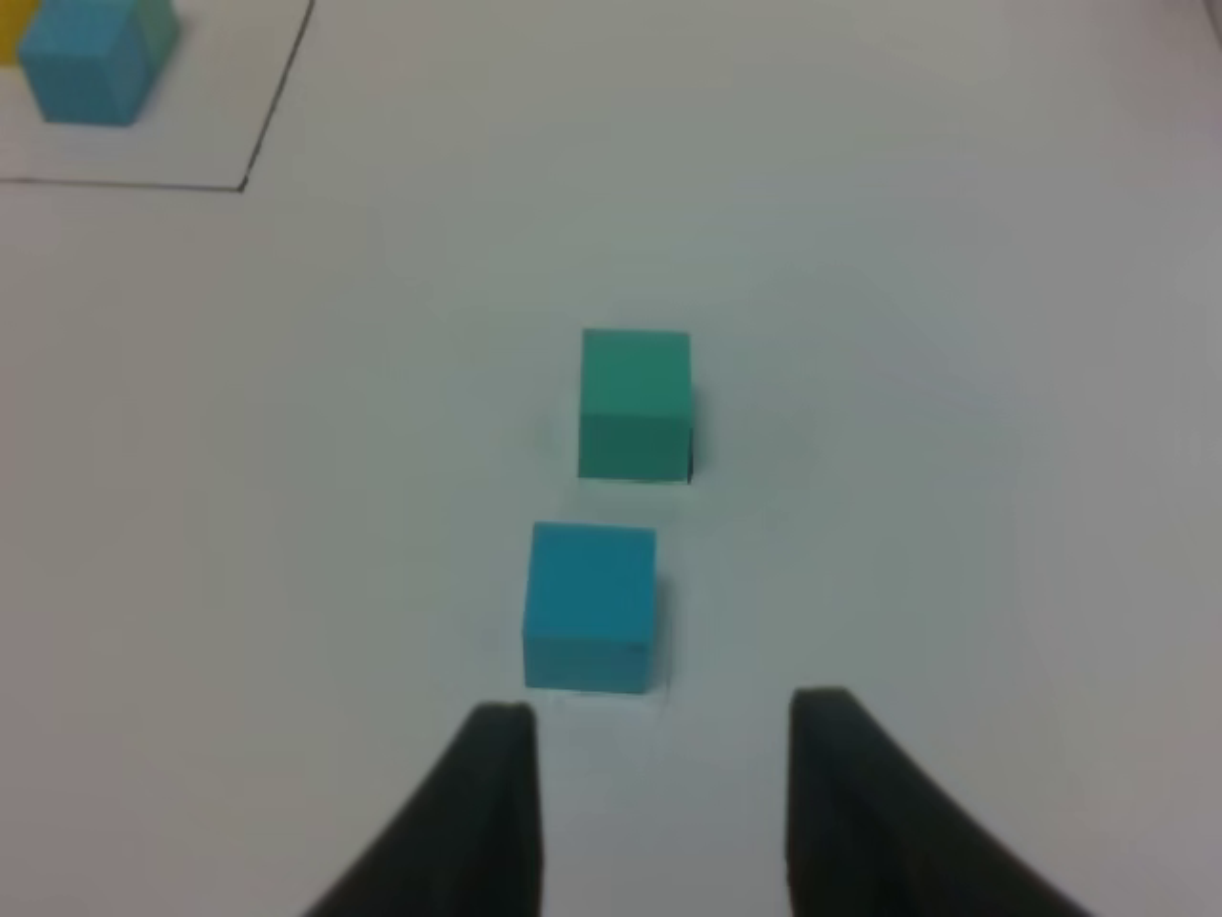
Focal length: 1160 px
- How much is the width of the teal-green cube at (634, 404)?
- 4.0 centimetres.
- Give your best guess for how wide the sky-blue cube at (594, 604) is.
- 4.1 centimetres.
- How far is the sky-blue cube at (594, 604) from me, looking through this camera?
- 36.5 centimetres.
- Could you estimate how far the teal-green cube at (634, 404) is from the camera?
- 41.4 centimetres.
